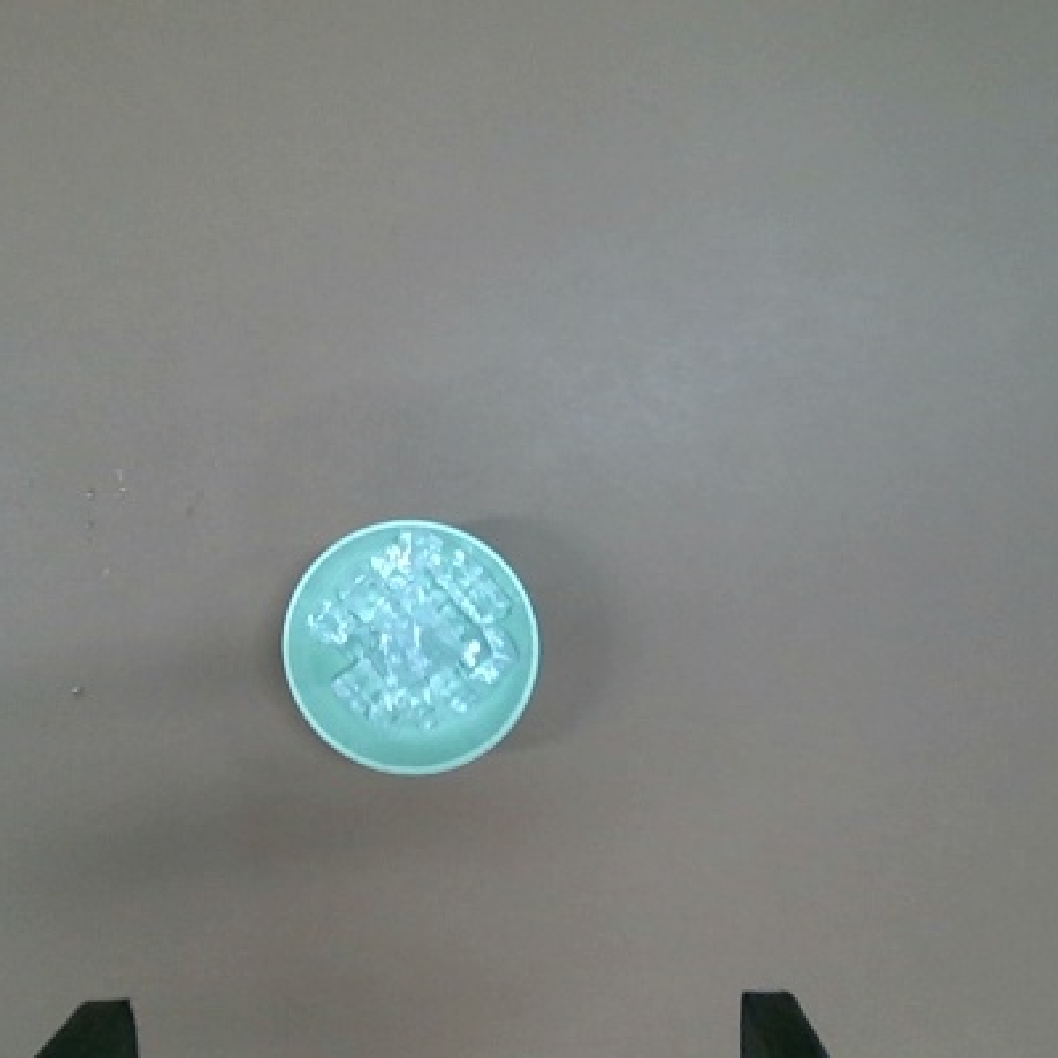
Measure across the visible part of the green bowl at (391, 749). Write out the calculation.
Physical size ≈ 13.6 cm
Edges: (285, 646), (539, 646)
Apparent size = 539 - 285 = 254 px
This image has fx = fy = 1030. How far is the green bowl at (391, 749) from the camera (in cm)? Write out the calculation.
Depth = focal length · physical size / apparent size = 1030 · 13.6 / 254 = 55.1 cm
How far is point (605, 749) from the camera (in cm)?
59.7
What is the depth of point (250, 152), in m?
0.551
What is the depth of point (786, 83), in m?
0.544
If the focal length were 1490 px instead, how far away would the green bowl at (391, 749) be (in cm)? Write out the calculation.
Depth = focal length · physical size / apparent size = 1490 · 13.6 / 254 = 79.8 cm
